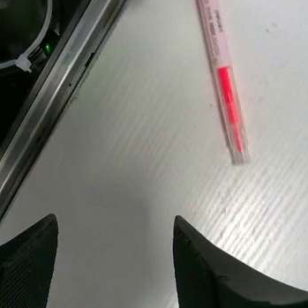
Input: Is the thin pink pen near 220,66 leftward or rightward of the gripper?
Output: right
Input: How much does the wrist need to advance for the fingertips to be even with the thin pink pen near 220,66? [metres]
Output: 0.086
